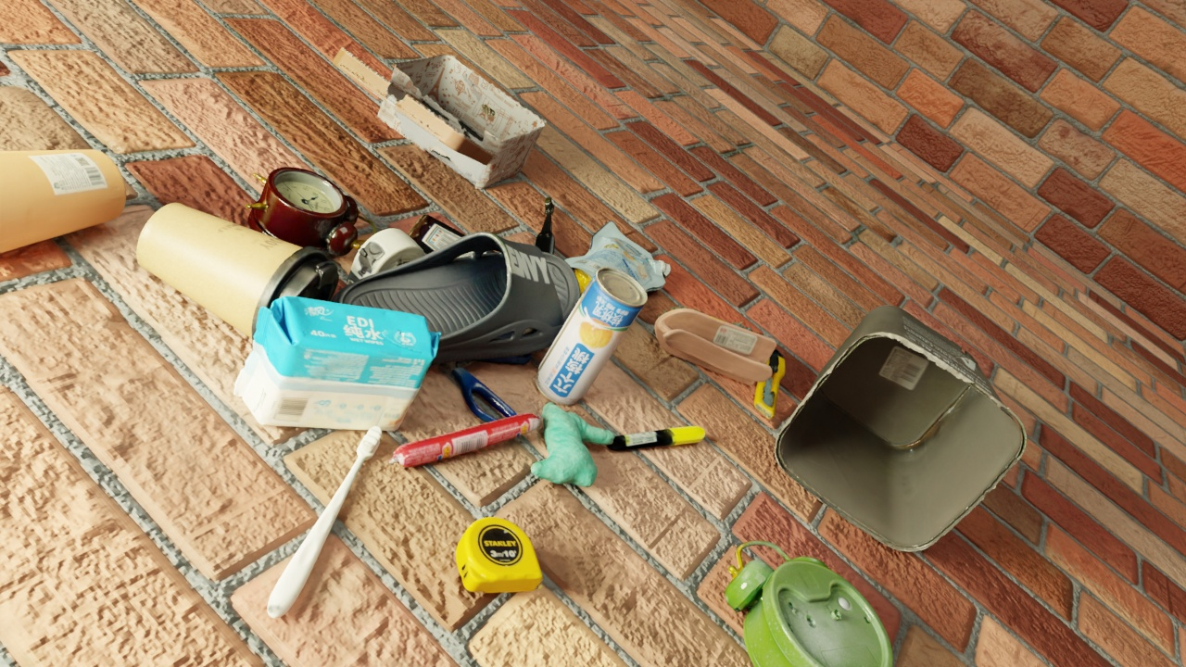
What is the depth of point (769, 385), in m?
1.028
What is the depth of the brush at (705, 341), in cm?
98.3
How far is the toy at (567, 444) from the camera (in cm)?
76.0
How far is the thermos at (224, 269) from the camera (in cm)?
68.1
